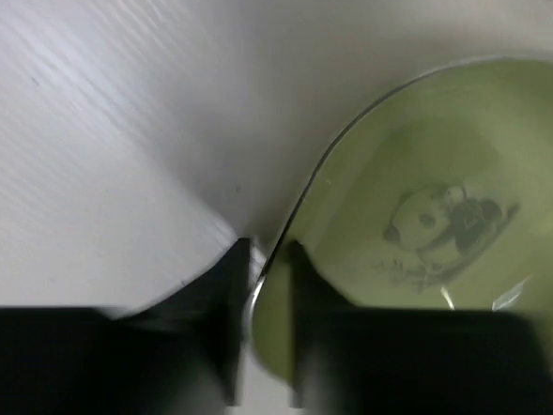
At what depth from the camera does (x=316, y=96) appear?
117 millimetres

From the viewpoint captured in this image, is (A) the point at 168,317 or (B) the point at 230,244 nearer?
(A) the point at 168,317

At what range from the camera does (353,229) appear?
5.63 inches

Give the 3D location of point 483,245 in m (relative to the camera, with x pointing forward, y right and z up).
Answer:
(0.149, 0.085, -0.016)

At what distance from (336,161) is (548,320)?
120 millimetres

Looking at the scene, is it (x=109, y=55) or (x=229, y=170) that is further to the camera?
(x=229, y=170)

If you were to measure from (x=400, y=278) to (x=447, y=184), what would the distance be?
4.7 centimetres

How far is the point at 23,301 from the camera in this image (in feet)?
0.535

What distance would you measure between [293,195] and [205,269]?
0.169 ft

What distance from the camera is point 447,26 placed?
10.8cm

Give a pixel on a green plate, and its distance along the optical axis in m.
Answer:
(433, 214), 0.140 m

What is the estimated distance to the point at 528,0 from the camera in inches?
4.13

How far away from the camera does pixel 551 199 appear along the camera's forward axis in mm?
137

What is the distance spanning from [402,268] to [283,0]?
4.38 inches

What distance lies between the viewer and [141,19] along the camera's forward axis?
0.103 metres

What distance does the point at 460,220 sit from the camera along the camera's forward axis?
142 millimetres

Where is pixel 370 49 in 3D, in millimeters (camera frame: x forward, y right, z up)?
(110, 28, 48)

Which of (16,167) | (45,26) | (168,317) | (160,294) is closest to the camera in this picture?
(168,317)
